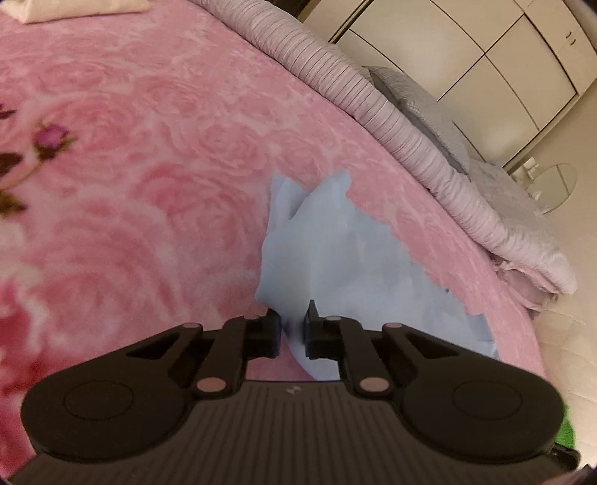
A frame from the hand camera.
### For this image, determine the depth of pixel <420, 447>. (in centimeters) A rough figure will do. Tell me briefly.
The camera is separated from pixel <420, 447> by 4cm.

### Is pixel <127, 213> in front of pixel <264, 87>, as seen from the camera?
yes

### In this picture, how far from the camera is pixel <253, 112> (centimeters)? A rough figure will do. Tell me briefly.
The camera sees pixel <253, 112> at a depth of 38cm.

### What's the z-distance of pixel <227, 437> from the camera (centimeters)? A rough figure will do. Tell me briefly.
Relative to the camera, pixel <227, 437> sits at a depth of 4cm.

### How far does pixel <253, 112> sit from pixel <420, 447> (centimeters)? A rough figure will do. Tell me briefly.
Taking depth into account, pixel <420, 447> and pixel <253, 112> are 42cm apart.

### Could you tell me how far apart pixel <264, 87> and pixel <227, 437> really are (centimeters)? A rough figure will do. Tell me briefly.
The 3D distance between pixel <264, 87> and pixel <227, 437> comes to 55cm.

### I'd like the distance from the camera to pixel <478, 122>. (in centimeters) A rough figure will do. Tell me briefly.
Along the camera's viewing axis, pixel <478, 122> is 160cm out.

